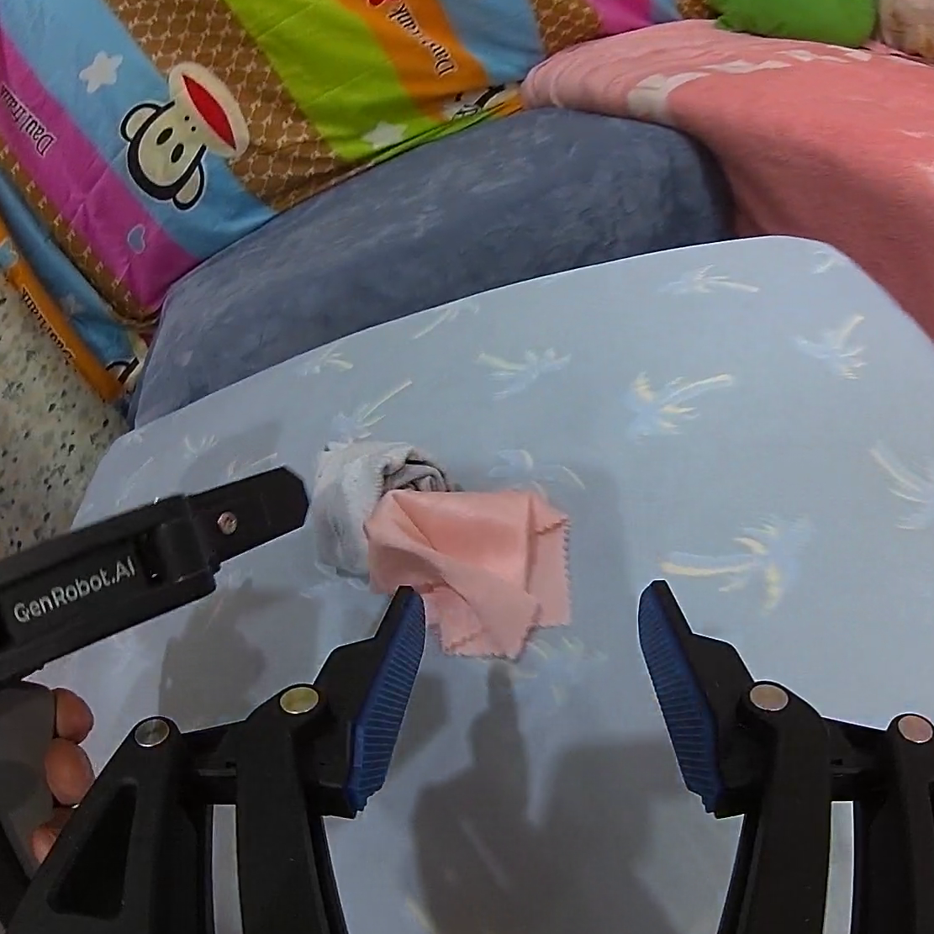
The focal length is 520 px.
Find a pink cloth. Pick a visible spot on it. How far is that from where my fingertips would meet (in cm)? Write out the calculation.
Where the fingertips would meet: at (535, 617), depth ≈ 12.9 cm
Pink cloth: at (483, 559), depth ≈ 18.3 cm
Forward = object depth - fingertip depth = 18.3 - 12.9 = 5.4 cm
Right of the fingertips ≈ -1.8 cm
Down from the fingertips ≈ -0.6 cm
Straight-line distance = √(forward² + right² + down²) = √(5.4² + (-1.8)² + (-0.6)²) = 5.7 cm
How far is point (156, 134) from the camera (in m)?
0.47
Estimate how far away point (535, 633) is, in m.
0.18
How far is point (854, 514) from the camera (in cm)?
17.4
